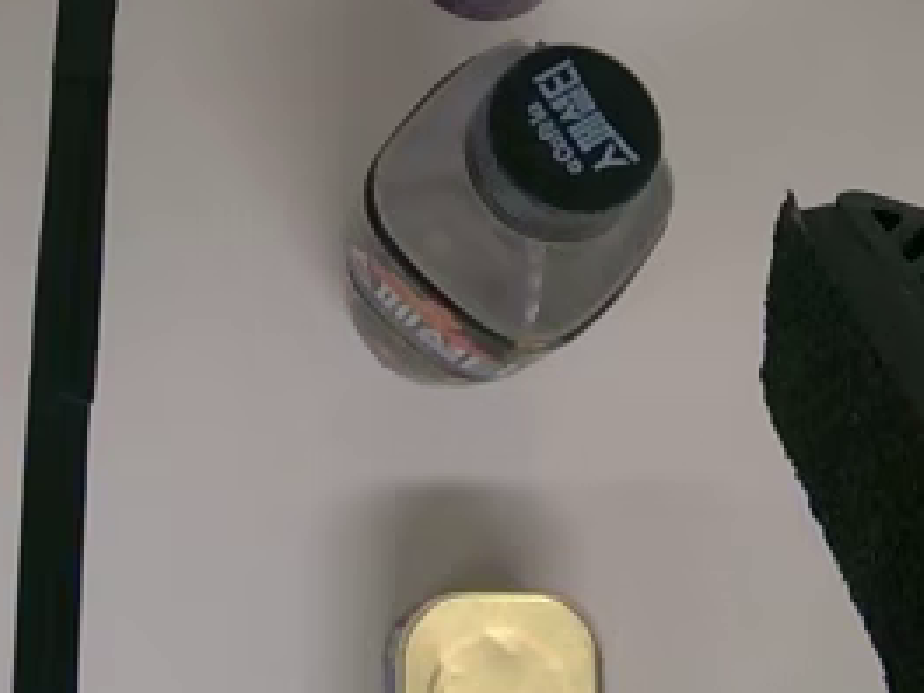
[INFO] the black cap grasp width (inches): 1.4
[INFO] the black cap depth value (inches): 11.4
